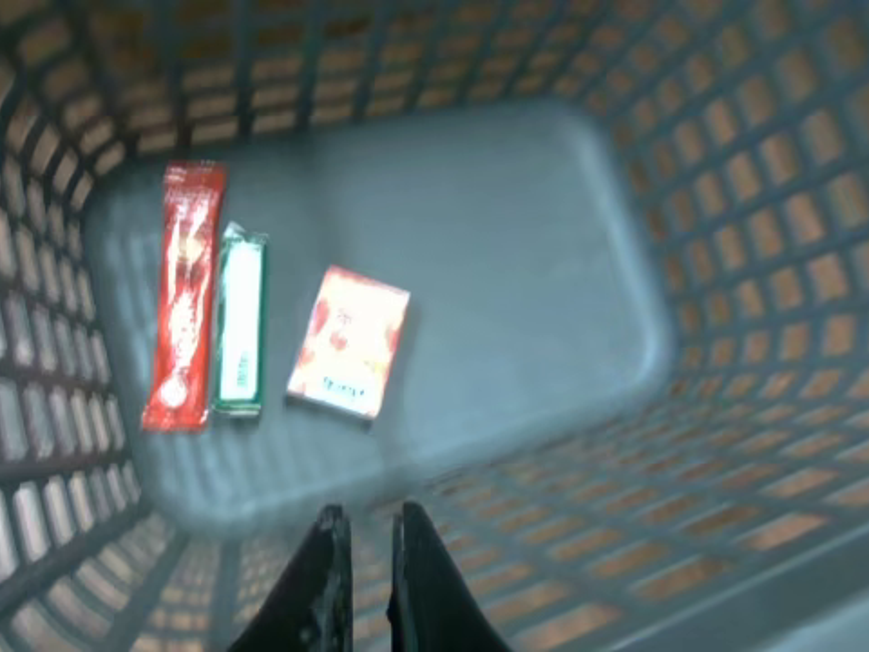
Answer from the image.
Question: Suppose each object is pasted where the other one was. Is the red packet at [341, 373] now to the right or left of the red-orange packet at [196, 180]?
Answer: Left

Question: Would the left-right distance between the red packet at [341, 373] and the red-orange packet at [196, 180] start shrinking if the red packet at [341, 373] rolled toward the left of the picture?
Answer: Yes

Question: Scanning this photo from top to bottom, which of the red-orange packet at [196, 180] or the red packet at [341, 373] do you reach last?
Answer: The red packet

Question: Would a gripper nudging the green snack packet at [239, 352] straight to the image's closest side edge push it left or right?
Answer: Left

